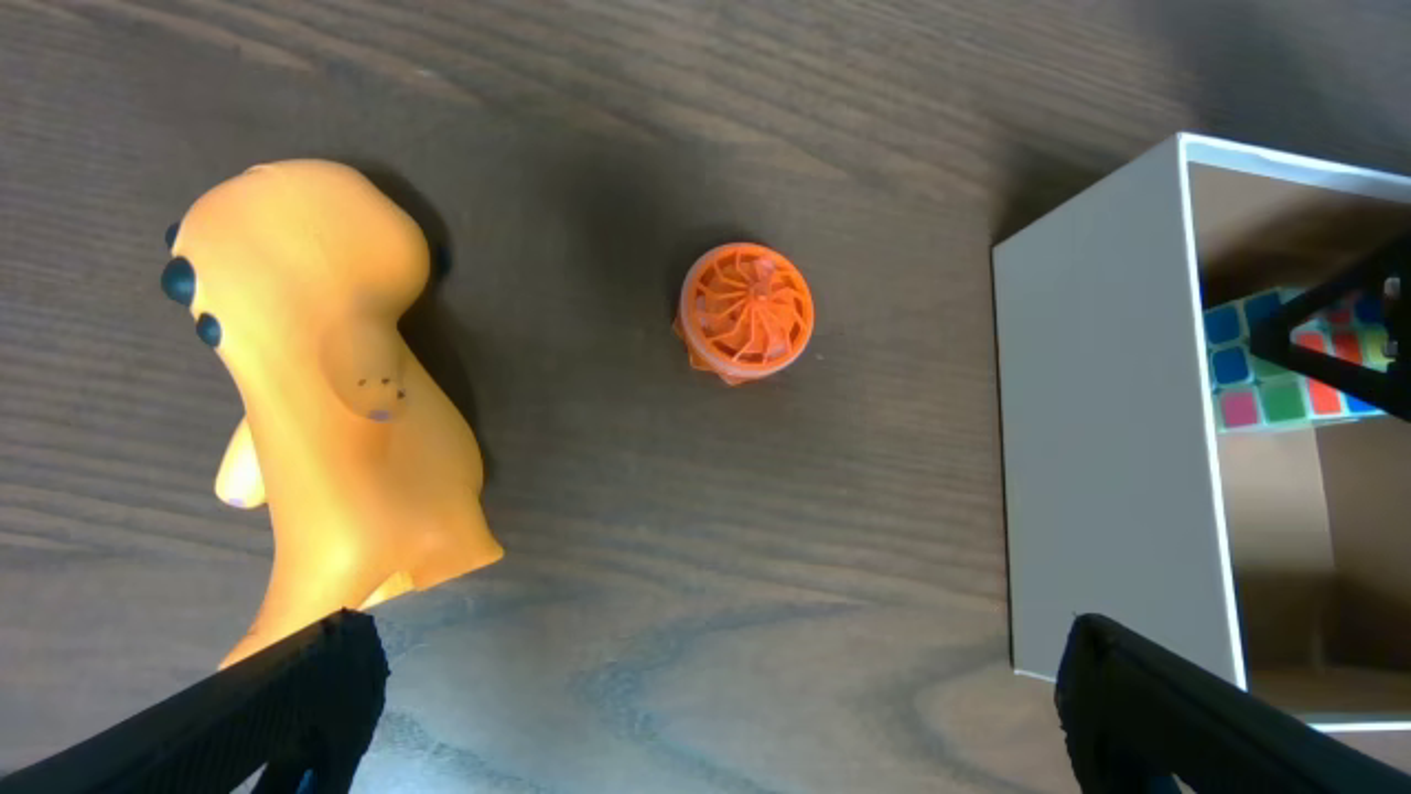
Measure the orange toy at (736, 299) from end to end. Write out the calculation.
Physical size ≈ 5.1 cm
Endpoints: (714, 250), (772, 374)
Size in the image = √((772 - 714)² + (374 - 250)²) = 137 px
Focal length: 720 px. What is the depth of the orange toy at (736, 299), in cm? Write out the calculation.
Distance = focal length · physical size / size in the image = 720 · 5.1 / 137 = 26.8 cm
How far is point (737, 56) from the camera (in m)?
0.318
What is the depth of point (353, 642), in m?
0.096
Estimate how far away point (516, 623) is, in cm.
25.0
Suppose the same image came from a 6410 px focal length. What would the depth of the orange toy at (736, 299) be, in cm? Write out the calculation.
Distance = focal length · physical size / size in the image = 6410 · 5.1 / 137 = 238.6 cm
